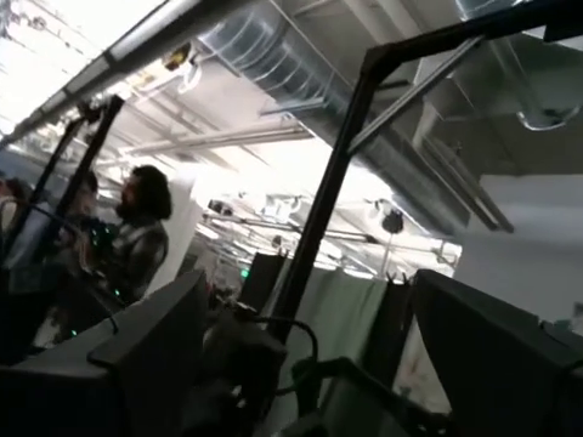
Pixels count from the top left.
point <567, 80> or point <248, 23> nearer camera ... point <567, 80>
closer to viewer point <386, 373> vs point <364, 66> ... point <364, 66>
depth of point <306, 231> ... 0.8m
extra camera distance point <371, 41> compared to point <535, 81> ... 0.9m
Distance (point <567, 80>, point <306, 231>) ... 1.8m
